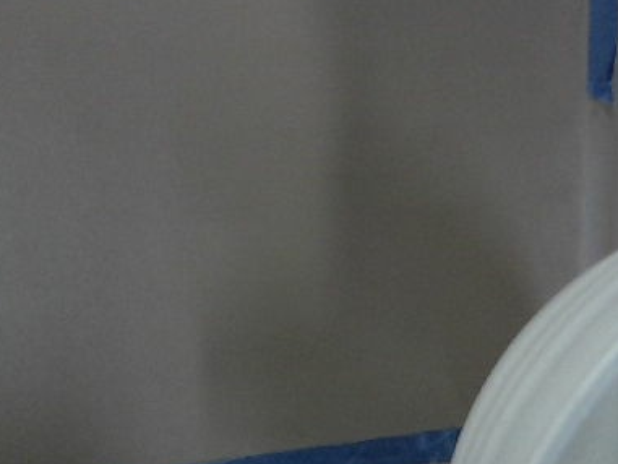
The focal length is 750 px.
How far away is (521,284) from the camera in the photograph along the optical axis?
21.4 cm

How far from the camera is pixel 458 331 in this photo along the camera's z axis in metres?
0.21

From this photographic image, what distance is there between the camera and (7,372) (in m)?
0.19

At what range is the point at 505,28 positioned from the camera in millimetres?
206

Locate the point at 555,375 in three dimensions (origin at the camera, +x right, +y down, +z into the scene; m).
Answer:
(0.041, 0.024, 0.122)

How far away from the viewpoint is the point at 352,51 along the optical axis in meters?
0.20

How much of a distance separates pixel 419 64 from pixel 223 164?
0.06 m

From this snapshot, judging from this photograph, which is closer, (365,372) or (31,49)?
(31,49)

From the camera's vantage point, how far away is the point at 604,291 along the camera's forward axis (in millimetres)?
131

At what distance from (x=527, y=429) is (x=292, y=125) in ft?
0.35

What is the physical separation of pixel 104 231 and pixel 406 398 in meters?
0.09

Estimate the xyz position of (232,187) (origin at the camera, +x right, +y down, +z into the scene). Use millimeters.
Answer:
(-19, -11, 196)

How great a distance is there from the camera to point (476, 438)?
5.42 inches

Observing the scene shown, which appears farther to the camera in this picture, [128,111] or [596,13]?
[596,13]

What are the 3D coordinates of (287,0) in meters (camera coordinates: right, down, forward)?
(-0.005, -0.058, 0.194)

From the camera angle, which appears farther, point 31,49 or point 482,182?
point 482,182

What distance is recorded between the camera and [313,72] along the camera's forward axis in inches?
7.76

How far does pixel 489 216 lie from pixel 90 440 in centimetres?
12.2

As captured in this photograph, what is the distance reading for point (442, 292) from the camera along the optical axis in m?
0.21

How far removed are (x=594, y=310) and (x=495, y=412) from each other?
1.03 inches

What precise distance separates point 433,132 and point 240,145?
0.05 metres
